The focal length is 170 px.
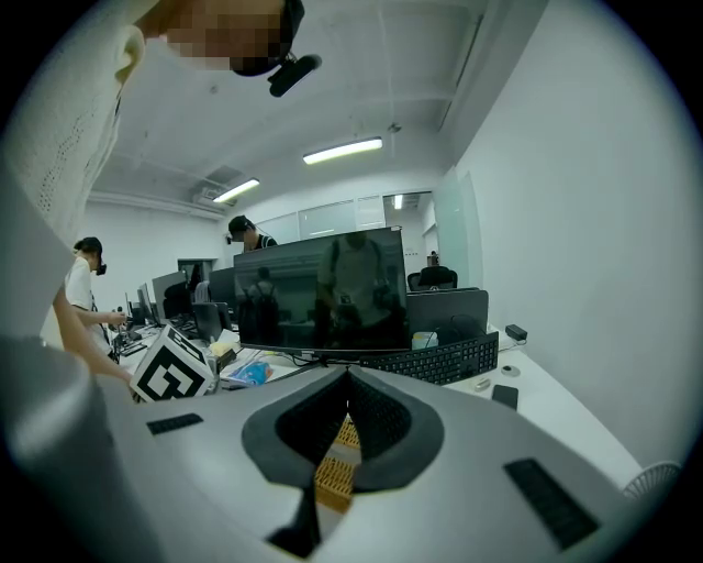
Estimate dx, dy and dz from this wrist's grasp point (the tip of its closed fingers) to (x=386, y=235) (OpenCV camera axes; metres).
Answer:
(0.109, -0.187, 0.346)

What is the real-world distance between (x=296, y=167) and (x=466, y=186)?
3.16 m

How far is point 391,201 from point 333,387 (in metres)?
3.38

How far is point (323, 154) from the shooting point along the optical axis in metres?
2.10

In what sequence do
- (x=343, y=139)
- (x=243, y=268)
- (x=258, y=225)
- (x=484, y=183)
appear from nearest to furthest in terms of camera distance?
(x=243, y=268), (x=484, y=183), (x=343, y=139), (x=258, y=225)

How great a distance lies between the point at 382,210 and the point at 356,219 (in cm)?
50.9

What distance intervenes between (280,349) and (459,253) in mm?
2563

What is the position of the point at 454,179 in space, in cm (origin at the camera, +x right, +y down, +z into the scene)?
(149.4, -148.5, 191.9)

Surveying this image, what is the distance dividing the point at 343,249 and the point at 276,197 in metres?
3.61

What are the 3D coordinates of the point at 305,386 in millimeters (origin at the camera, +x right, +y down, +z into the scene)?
(-23, 54, 77)

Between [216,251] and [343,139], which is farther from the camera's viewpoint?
[216,251]

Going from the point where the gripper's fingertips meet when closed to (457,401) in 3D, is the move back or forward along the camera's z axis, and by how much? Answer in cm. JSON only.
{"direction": "back", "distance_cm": 5.0}

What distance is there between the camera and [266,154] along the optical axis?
2.57 meters

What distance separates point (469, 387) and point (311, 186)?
143.09 inches

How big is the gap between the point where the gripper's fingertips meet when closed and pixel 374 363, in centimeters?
34.5

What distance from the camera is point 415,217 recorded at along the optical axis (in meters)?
2.93

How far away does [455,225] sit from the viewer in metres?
2.17

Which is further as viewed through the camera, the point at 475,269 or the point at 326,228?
the point at 326,228

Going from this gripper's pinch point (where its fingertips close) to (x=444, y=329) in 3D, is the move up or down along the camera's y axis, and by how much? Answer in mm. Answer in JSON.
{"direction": "down", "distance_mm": 98}

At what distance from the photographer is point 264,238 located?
130.7 centimetres

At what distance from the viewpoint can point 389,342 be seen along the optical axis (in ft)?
1.46

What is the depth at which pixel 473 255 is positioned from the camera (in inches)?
73.30

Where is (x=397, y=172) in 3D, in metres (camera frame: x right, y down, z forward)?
(0.860, -2.035, 2.640)

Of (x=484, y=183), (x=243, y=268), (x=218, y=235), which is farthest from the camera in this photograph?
(x=218, y=235)

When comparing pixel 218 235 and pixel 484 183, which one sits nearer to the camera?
pixel 484 183

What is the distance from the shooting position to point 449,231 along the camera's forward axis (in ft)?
7.66

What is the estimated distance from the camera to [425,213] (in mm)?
2862
